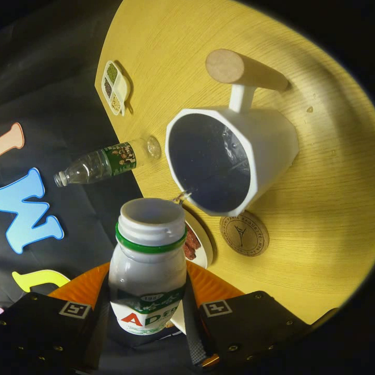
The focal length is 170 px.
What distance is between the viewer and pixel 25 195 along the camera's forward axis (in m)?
0.477

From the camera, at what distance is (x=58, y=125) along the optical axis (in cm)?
59.4

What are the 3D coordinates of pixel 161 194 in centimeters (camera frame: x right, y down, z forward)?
(-7.7, 2.4, 50.1)

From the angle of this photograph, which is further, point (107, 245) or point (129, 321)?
point (107, 245)

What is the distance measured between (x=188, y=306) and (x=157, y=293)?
2.2 centimetres

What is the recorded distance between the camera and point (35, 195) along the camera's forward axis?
0.500m

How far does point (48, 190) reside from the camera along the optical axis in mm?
531

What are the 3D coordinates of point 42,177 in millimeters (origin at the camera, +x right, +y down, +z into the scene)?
(-601, -56, 532)

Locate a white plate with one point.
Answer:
(199, 245)

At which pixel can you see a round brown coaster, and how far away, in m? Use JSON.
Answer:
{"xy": [243, 234], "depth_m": 0.280}

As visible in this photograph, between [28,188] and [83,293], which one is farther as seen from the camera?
[28,188]

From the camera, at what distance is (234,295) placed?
8.4 cm

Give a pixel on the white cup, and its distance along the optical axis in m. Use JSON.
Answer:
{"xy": [269, 151], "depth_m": 0.106}

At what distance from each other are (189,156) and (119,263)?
124 millimetres

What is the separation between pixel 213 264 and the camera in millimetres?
417

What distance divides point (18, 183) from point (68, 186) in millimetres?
266

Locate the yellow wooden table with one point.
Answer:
[332, 219]

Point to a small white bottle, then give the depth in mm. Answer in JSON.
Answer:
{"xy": [148, 265], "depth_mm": 88}

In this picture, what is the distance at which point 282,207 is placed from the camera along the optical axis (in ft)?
0.690

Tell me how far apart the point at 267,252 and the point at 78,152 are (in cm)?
78.1

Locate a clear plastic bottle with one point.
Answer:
[103, 164]

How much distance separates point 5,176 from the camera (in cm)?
43.3

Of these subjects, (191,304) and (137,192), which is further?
(137,192)
